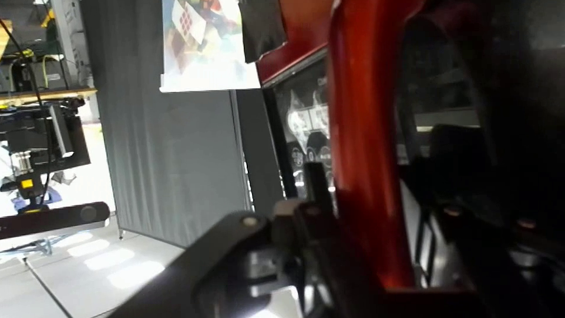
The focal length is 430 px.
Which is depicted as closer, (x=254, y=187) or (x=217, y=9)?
(x=217, y=9)

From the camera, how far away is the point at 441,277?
0.394 ft

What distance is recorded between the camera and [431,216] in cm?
13.2

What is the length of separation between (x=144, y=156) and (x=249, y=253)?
200.1 centimetres

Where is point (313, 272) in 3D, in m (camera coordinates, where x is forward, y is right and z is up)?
(0.100, 0.007, -0.026)

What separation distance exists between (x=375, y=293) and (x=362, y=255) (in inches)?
0.54

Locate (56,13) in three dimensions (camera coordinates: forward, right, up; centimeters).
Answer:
(218.3, -115.3, 74.1)

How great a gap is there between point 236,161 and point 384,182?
1345 mm

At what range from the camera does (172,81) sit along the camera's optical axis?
1053 mm

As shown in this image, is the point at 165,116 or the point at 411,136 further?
the point at 165,116

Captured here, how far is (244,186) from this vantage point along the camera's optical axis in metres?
1.459

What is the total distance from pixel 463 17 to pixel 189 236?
5.800 feet

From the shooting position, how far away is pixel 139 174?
210.6 cm

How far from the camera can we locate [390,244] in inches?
5.14

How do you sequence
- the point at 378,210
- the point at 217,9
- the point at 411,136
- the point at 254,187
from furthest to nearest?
the point at 254,187 → the point at 217,9 → the point at 411,136 → the point at 378,210

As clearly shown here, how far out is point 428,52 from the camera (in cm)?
15.9

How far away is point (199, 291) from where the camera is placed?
9.4cm
